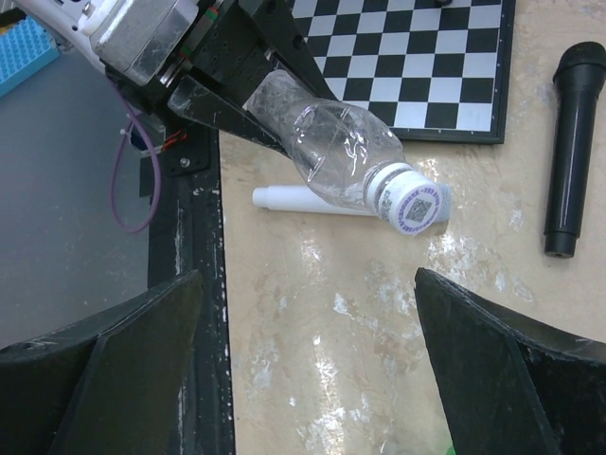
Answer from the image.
Q: Comparing the white cap at (404, 198) with the bottle at (346, 154), is it an error to call the white cap at (404, 198) the smaller one?
A: No.
Q: Which should you avoid if you want the smaller object, the bottle at (346, 154) or the white cap at (404, 198)?
A: The bottle.
